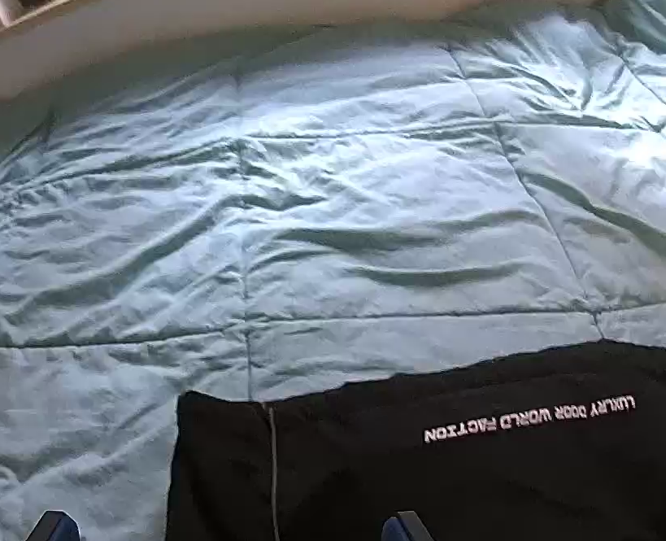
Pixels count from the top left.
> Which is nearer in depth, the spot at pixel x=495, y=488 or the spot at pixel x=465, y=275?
spot at pixel x=495, y=488
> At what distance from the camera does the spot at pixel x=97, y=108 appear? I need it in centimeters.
79.4
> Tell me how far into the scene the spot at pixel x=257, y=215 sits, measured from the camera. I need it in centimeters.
59.5
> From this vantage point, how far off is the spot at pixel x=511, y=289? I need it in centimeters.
50.7
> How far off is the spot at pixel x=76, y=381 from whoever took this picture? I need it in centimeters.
44.6
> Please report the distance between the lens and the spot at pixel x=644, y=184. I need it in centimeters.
59.9
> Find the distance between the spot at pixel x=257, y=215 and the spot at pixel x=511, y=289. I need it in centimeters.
30.0
